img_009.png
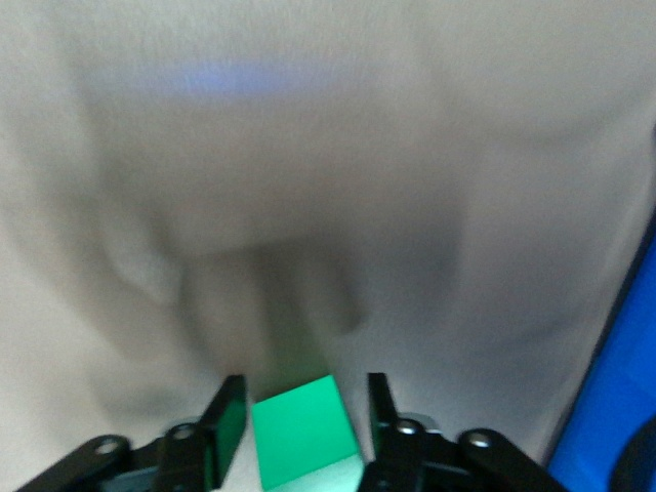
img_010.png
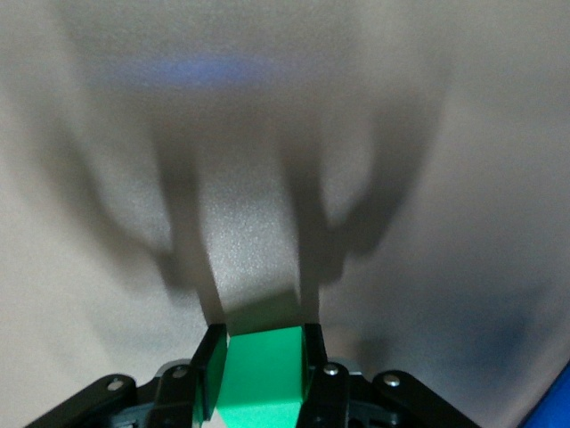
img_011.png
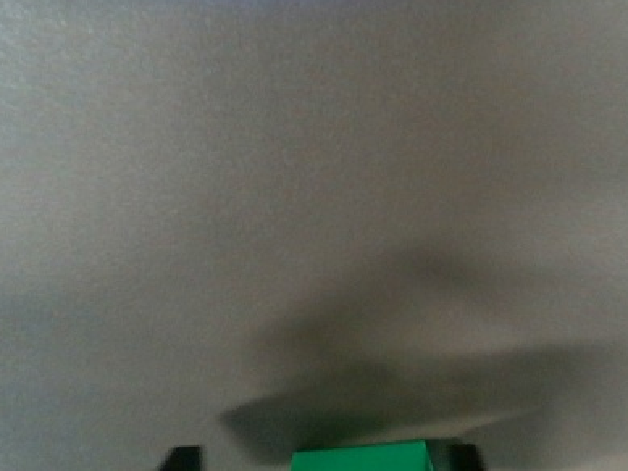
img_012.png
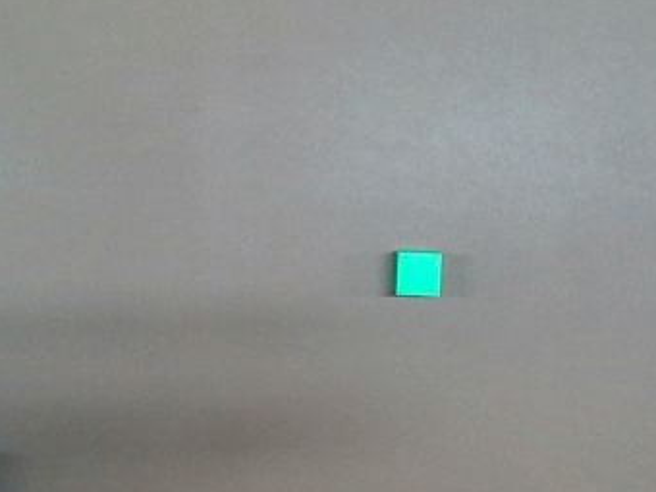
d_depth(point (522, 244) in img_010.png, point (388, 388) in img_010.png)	0.057 m
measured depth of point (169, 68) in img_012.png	0.638 m
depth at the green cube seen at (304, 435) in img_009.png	0.147 m
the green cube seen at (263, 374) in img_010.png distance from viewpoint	0.137 m
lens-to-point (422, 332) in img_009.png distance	0.174 m
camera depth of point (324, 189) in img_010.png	0.130 m
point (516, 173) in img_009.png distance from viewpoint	0.145 m
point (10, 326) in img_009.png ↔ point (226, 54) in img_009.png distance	0.117 m
